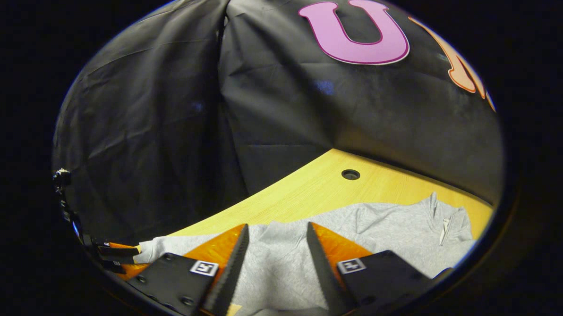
Input: What distance separates point [235, 75] from point [285, 275] (millimetres)? No need to be exact.
Output: Around 745 mm
Input: Of the two, point [269, 71] and point [316, 51], which one is farther back?
Output: Point [269, 71]
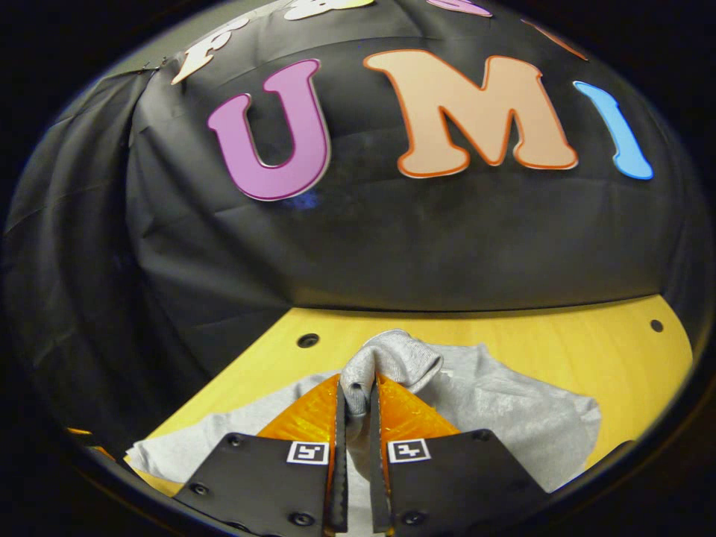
Input: What distance separates point [230, 262] from point [156, 329] (millimetres)? No need to be exact.
Output: Around 430 mm
Input: Of the two, point [390, 259] and point [230, 262], which one is farther back?
Output: Point [230, 262]
